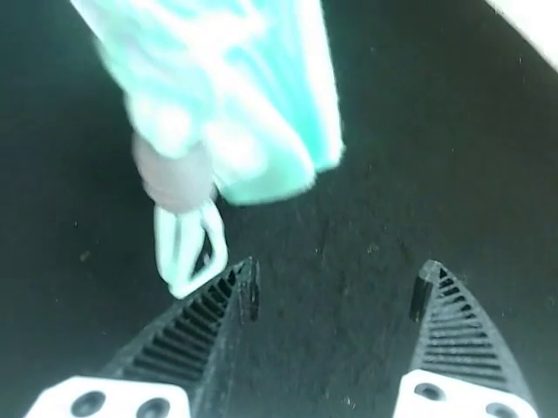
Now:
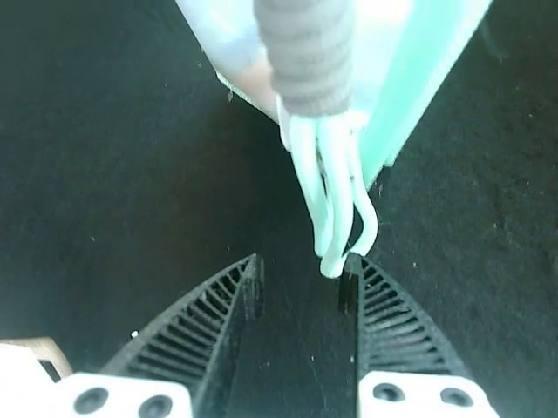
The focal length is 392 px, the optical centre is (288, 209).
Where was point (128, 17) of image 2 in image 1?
out of view
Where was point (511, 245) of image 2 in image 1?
[322, 267]
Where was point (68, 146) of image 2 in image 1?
out of view
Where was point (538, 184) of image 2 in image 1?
[356, 224]
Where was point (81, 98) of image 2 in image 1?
out of view
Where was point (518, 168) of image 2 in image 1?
[347, 208]
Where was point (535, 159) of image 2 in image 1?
[361, 204]
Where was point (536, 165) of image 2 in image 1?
[360, 209]
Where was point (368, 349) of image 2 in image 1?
on the gripper
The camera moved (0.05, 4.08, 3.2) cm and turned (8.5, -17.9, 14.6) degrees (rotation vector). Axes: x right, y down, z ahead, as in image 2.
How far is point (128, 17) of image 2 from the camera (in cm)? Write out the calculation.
In image 1: out of view, so can't triangulate
Estimated depth ≈ 35.0 cm
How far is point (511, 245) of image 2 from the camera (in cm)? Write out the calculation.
In image 1: (322, 267)
Lens distortion: small
With the camera's turn undone = (322, 267) rotated by (-8.5, 17.9, -14.6) degrees = (480, 307)
Parallax in y = 307 - 245 = 62 px
Pixels from centre = 307 - 209 = 98 px
Depth = (focal length * move down - pixels from centre * move ahead) / parallax = (392 * 4.08 - 98 * 3.2) / 62 = (1599.36 - 313.6) / 62 = 1285.76 / 62 = 20.7 cm
